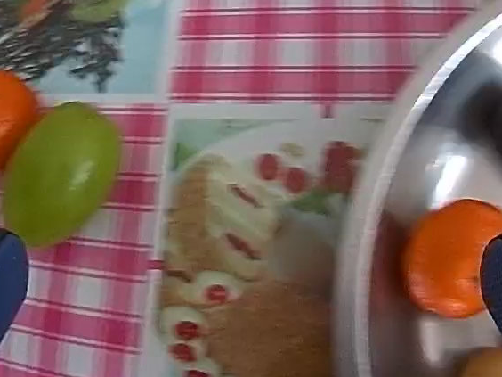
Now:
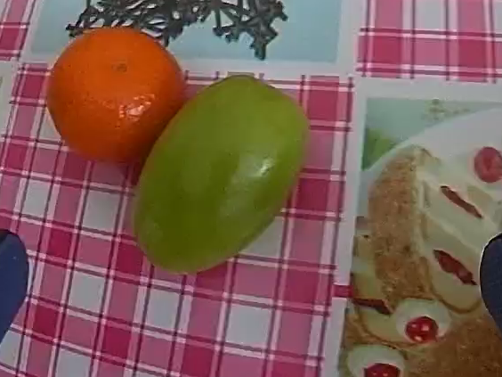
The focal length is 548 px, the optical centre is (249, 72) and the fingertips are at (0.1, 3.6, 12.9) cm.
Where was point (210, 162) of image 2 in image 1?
[49, 168]
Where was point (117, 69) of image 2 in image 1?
out of view
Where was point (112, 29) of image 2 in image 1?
out of view
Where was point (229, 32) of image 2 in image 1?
[79, 73]
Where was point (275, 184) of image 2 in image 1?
[95, 184]
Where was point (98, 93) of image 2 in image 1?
out of view
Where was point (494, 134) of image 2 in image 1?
[274, 143]
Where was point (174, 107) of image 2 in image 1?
[26, 127]
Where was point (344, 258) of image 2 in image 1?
[157, 239]
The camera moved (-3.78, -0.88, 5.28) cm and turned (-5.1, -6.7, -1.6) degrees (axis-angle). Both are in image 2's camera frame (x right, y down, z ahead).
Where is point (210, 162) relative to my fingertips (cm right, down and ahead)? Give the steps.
Match in image 1: (49, 168)
Lens distortion: too large to triangulate
Depth ≈ 12.8 cm
Right of the camera = (x - centre x) * depth / focal length = (210 - 249) * 12.8 / 548 = -0.9 cm
Down from the camera = (y - centre y) * depth / focal length = (162 - 72) * 12.8 / 548 = 2.1 cm
Offset = (right, down, depth) - fingertips = (-0.9, 2.1, 12.8) - (0.1, 3.6, 12.9) = (-1.0, -1.5, -0.1) cm
Between the fingers? maybe
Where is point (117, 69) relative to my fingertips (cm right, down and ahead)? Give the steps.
Match in image 1: out of view, so can't triangulate
Depth ≈ 14.3 cm
Right of the camera = (x - centre x) * depth / focal length = (117 - 249) * 14.3 / 548 = -3.4 cm
Down from the camera = (y - centre y) * depth / focal length = (69 - 72) * 14.3 / 548 = -0.1 cm
Offset = (right, down, depth) - fingertips = (-3.4, -0.1, 14.3) - (0.1, 3.6, 12.9) = (-3.5, -3.7, 1.4) cm
Between the fingers? no
